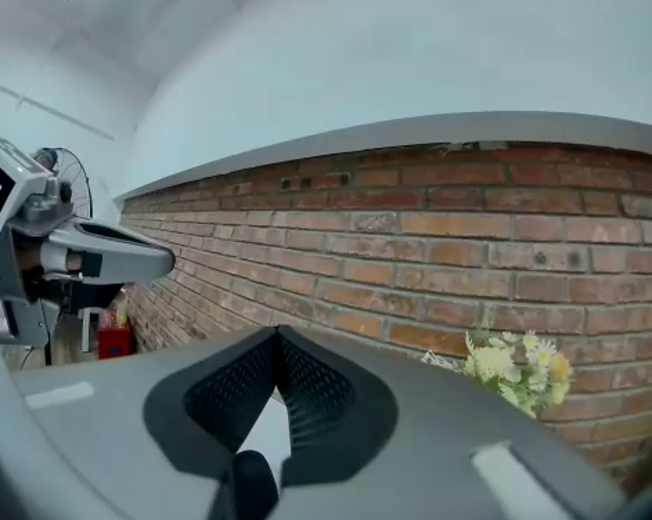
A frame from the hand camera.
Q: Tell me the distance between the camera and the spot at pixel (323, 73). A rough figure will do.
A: 431 mm
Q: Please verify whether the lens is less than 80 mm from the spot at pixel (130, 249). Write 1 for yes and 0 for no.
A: 0
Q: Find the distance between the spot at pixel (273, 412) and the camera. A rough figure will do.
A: 475 mm
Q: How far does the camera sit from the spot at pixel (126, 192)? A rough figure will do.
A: 1177 mm
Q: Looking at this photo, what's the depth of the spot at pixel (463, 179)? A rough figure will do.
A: 417 mm
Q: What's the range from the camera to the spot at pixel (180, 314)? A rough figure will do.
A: 777 mm
